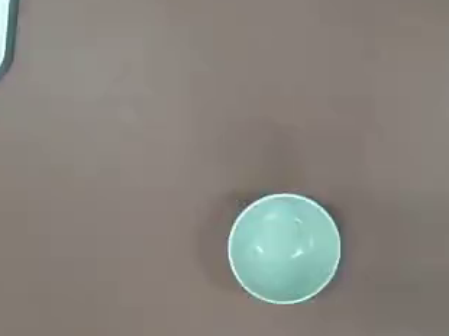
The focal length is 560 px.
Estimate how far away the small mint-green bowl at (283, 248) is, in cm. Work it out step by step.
True size ≈ 12.4 cm
Edge pixels: (228, 248), (341, 248)
Size in the image = 341 - 228 = 113 px
Distance from the camera = focal length × true size / size in the image = 560 × 12.4 / 113 = 61.5 cm
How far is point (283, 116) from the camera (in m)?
0.640
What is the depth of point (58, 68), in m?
0.633
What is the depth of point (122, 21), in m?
0.628
